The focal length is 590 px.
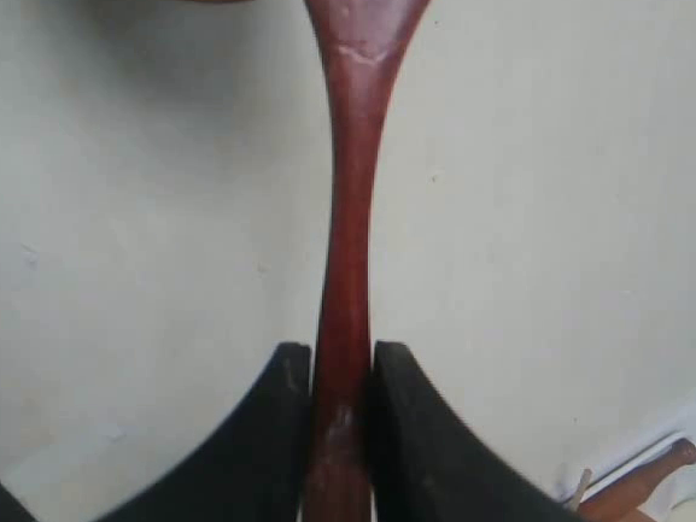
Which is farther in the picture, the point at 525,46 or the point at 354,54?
the point at 525,46

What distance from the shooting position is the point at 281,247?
0.876ft

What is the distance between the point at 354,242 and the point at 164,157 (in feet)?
0.458

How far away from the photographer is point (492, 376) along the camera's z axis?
40.7 cm

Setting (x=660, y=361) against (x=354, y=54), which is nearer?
(x=354, y=54)

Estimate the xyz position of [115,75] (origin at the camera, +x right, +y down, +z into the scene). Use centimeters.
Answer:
(-7.8, -6.2, 19.7)

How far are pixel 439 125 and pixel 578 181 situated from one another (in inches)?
4.45

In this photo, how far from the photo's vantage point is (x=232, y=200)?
0.796ft

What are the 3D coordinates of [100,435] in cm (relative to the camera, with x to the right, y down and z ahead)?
(-11.2, 7.9, 27.6)

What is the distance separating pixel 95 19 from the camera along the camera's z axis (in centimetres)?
18.6

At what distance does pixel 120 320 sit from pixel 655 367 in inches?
17.80

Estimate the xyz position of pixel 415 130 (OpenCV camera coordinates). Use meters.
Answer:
(0.031, -0.059, 0.267)

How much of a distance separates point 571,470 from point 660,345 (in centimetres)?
13.8

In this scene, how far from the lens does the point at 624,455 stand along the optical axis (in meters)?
0.583

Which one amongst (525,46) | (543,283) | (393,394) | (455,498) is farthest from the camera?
(543,283)

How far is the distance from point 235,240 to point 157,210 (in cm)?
3.7

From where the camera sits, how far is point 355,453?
0.107 meters

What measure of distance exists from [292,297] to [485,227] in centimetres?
11.4

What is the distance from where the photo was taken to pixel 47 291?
0.228 m

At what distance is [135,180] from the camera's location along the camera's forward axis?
220 millimetres

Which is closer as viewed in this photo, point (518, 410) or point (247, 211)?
point (247, 211)

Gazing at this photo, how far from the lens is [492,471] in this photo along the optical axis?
7.6cm

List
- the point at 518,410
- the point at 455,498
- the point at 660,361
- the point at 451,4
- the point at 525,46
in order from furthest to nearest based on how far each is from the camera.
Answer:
the point at 660,361 → the point at 518,410 → the point at 525,46 → the point at 451,4 → the point at 455,498
